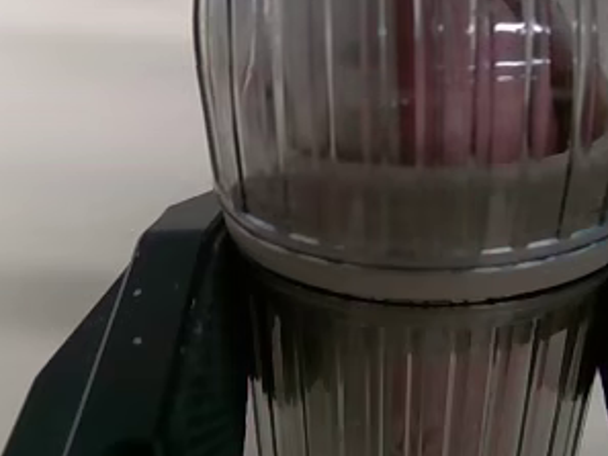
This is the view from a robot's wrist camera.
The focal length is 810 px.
* **the lid at (365,21) depth estimate (mm):** 65
* **sensor-to-surface at (316,395) distance (mm):** 84
* **measured depth of the surface at (602,258) (mm):** 74
* **the surface at (31,438) ↔ the lid at (365,21) distance (mm):** 42
* **straight-line distance the surface at (383,187) to the surface at (316,395) (mm):** 27
* **the surface at (551,35) depth estimate (mm):** 64
